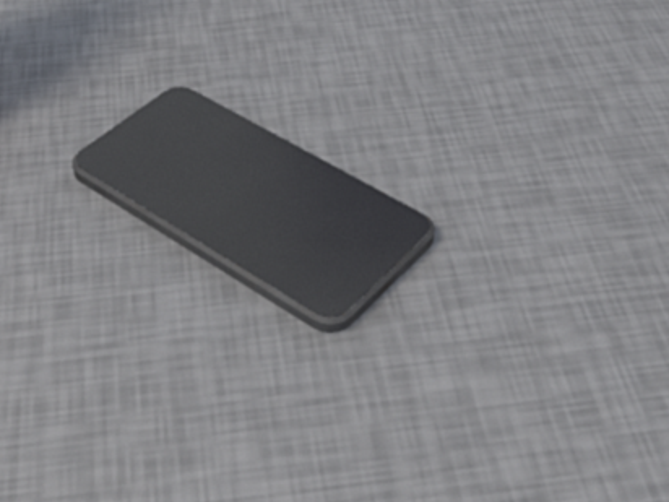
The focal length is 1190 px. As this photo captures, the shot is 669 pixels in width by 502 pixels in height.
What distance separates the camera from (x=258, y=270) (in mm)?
452

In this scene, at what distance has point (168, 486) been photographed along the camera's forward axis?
397 millimetres

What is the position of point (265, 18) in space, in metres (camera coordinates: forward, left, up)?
(0.577, 0.034, 0.113)

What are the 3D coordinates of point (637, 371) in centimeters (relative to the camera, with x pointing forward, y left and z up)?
(43.1, -10.8, -4.3)

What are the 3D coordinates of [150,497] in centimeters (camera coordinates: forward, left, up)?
(39.4, 6.0, -8.1)

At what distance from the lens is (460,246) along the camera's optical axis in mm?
473

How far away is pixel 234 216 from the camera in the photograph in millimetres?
471

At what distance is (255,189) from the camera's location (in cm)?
48.2

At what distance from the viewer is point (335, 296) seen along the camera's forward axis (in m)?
0.443

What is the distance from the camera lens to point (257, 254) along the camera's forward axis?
1.501 ft

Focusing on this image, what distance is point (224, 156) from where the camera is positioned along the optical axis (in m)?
0.496

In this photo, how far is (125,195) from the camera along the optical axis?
0.479m
